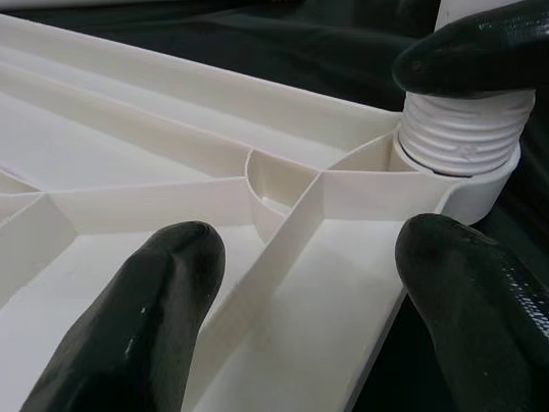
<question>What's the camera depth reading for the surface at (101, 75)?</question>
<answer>roughly 11.6 in</answer>
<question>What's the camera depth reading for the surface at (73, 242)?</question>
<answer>roughly 7.6 in</answer>
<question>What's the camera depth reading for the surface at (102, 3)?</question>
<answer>roughly 15.6 in</answer>
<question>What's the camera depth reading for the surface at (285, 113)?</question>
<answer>roughly 8.7 in</answer>
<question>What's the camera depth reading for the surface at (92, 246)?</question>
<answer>roughly 7.4 in</answer>
